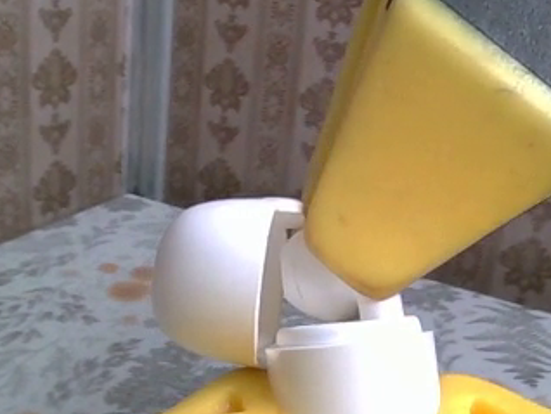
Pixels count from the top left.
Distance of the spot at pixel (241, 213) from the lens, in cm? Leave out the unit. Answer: 8.6
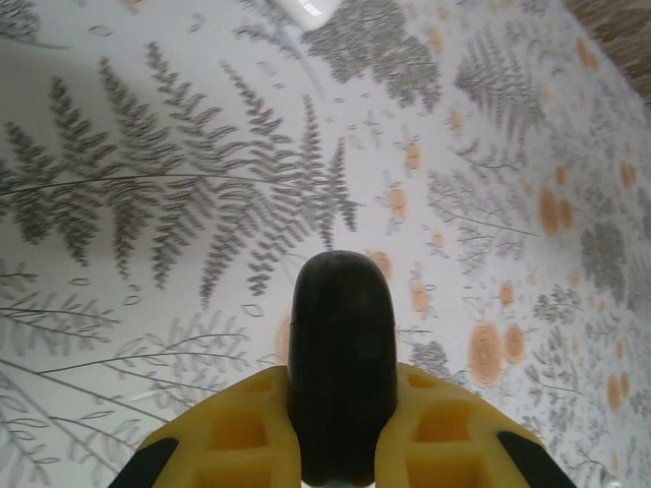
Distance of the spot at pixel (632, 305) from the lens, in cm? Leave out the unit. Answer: 49.9
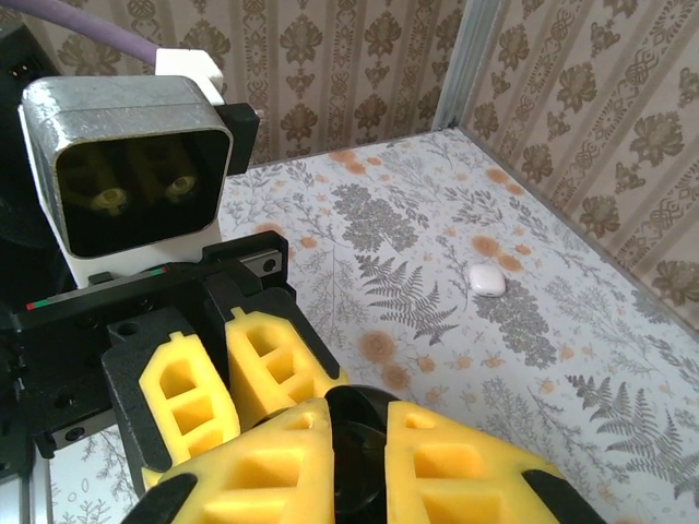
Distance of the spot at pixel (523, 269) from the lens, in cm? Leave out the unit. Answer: 58.8
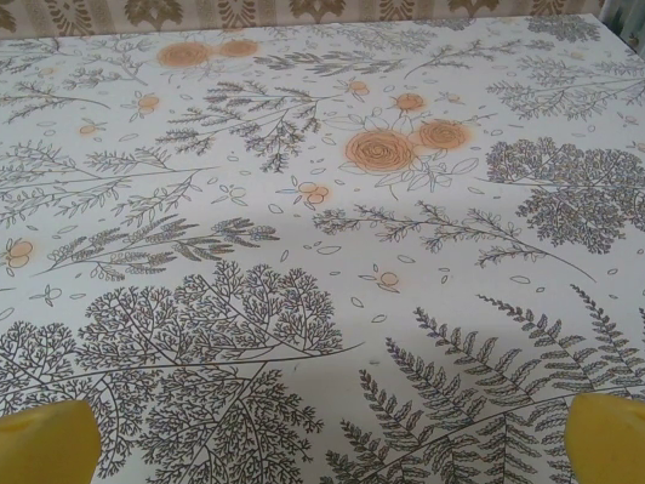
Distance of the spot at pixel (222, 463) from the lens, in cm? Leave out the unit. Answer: 16.1
